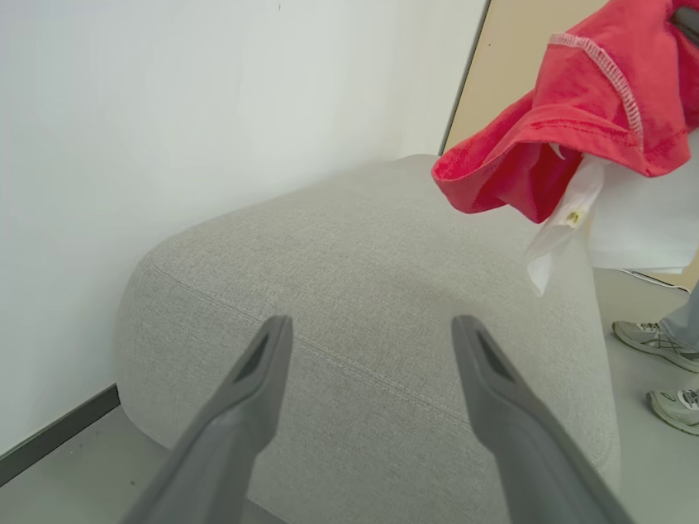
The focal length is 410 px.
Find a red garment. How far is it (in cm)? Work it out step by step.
Position in the image: (616, 107)
Edge pixels: (571, 28), (685, 162)
Apparent span = √((685 - 571)² + (162 - 28)²) = 176 px
Actual span ≈ 9.6 cm
Distance from the camera = focal length × actual span / apparent span = 410 × 9.6 / 176 = 22.4 cm
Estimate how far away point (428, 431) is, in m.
0.335
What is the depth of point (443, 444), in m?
0.332
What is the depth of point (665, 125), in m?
0.210
